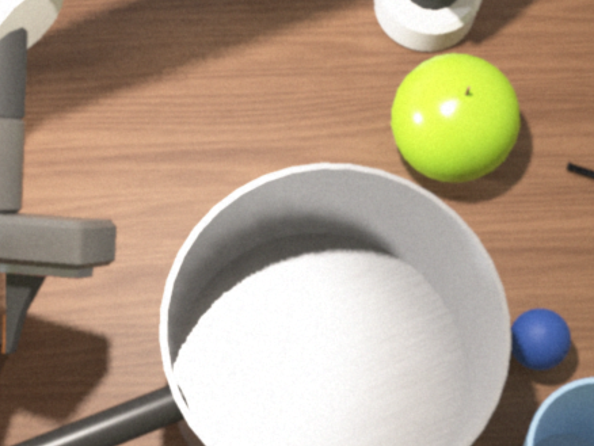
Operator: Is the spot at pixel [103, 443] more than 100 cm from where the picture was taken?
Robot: No
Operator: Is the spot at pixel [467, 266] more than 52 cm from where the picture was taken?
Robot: Yes
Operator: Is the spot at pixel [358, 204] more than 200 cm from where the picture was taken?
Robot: No
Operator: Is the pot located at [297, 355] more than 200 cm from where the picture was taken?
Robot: No
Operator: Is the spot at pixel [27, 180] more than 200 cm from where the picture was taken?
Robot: No
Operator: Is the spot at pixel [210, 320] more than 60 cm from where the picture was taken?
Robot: Yes
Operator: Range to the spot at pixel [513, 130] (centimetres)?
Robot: Approx. 93.0 cm
